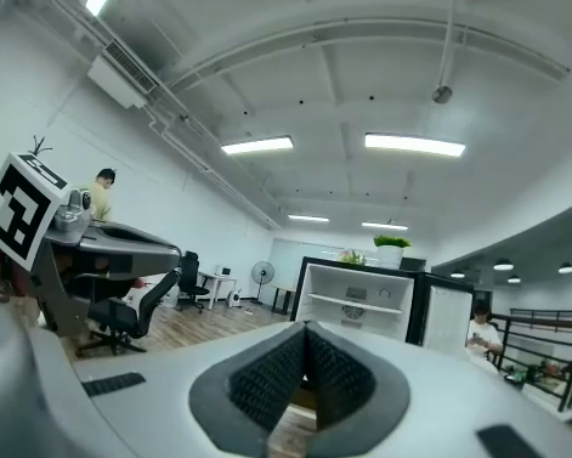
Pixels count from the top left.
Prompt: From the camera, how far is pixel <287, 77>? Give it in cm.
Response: 212.7cm.

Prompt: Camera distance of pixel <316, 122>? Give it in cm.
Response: Close to 282.9cm.

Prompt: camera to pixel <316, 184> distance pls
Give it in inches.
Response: About 190.3in.

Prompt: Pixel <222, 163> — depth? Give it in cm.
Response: Estimated at 400.2cm.

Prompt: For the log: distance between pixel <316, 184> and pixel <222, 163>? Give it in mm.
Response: The distance is about 2422mm.

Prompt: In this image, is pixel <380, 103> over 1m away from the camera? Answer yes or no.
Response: yes

